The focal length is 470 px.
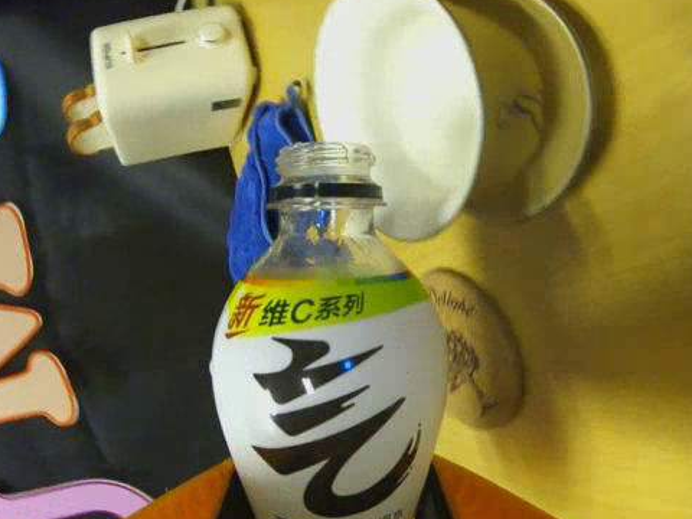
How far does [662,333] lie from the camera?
11.7cm

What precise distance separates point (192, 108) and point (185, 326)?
380 millimetres

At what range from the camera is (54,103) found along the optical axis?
0.58m

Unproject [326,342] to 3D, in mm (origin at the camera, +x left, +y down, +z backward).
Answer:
(4, 19, -90)

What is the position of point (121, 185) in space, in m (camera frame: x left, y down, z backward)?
(0.335, -0.129, -0.624)

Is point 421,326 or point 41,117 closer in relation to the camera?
point 421,326

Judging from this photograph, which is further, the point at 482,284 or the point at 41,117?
the point at 41,117

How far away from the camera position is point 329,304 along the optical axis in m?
0.09

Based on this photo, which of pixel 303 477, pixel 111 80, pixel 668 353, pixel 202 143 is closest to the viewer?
pixel 303 477

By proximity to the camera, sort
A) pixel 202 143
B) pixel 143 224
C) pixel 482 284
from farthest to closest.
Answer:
pixel 143 224, pixel 202 143, pixel 482 284

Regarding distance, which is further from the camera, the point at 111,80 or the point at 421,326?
the point at 111,80

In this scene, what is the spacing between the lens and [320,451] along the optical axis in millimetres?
89

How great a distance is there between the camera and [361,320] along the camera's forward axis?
0.304 ft

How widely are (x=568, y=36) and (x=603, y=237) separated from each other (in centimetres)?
7.2

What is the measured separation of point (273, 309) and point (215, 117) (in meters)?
0.39

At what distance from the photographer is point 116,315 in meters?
0.60

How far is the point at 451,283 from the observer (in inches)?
8.23

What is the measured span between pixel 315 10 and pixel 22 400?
0.67 metres

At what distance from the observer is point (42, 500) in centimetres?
50.7

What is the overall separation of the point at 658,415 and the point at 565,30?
0.466 feet

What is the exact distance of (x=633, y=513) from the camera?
130 mm

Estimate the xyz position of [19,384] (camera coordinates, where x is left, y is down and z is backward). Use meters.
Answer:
(0.476, 0.201, -0.526)

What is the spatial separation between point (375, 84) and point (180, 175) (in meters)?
0.58
